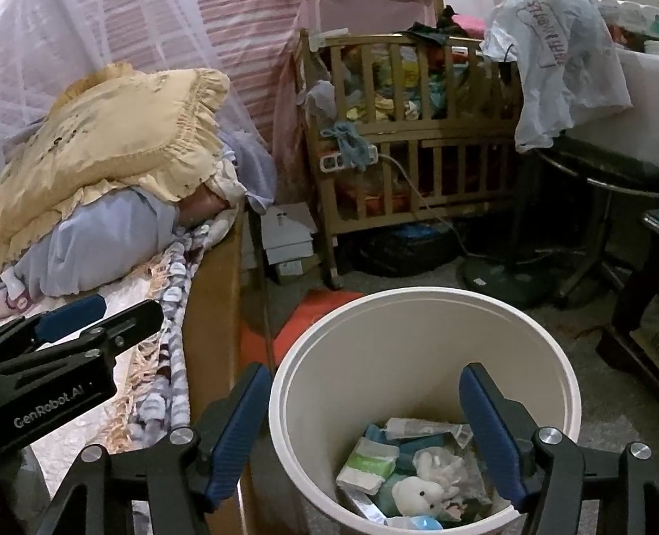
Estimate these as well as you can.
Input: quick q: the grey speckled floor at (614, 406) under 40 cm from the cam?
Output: No
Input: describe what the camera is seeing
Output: A gripper is held over a cream bin with a white plush toy and wrappers in it, in a cluttered room with a bed on the left and a wooden crib at the back.
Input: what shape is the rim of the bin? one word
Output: Round
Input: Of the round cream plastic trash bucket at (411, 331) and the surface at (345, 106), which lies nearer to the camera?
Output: The round cream plastic trash bucket at (411, 331)
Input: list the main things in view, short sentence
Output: A bin, a white plush toy, plastic wrappers, a bed with a yellow ruffled pillow, a wooden crib, a power strip, a white plastic bag and a black gripper with blue pads.
